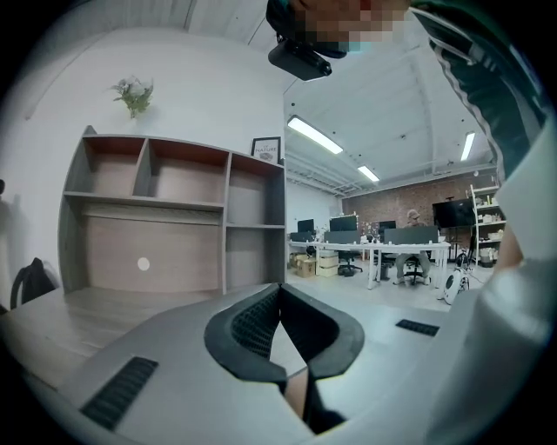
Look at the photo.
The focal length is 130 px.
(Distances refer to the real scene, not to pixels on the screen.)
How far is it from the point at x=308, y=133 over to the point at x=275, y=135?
roughly 1.43 metres
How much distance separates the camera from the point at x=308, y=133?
roughly 1.82 metres
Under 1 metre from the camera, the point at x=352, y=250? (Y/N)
N
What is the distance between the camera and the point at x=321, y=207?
roughly 4.93 metres
